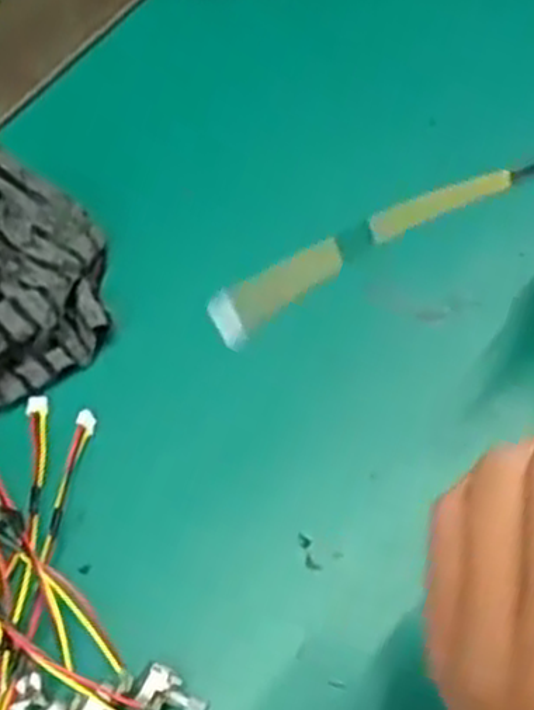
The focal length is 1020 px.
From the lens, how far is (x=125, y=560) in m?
0.37

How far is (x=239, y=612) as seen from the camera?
357 mm

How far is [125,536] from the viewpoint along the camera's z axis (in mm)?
372

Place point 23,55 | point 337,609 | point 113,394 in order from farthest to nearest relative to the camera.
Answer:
point 23,55 > point 113,394 > point 337,609

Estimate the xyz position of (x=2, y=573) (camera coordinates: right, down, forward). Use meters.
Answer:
(-0.089, 0.074, 0.347)

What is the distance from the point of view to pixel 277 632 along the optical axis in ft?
1.16

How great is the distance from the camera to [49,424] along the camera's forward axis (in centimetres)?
38.4

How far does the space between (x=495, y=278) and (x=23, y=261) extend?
0.18 m

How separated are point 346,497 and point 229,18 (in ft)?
0.78

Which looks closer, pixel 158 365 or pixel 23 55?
pixel 158 365

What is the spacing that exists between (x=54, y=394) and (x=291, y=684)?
0.457 feet

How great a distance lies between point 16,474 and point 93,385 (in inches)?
1.80

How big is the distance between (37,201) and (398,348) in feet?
0.48

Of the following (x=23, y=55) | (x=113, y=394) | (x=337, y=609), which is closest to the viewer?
(x=337, y=609)

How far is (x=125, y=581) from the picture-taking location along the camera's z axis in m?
0.36

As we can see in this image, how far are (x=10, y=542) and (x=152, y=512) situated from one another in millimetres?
52

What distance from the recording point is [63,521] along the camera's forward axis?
375mm

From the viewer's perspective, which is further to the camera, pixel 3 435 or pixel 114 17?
pixel 114 17

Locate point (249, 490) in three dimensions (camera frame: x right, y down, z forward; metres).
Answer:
(-0.006, 0.051, 0.379)

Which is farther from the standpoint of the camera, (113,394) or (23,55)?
(23,55)

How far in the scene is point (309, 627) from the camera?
0.35 metres

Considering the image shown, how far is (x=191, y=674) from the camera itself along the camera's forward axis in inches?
13.71

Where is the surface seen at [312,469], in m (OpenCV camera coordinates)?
(0.017, 0.043, 0.381)
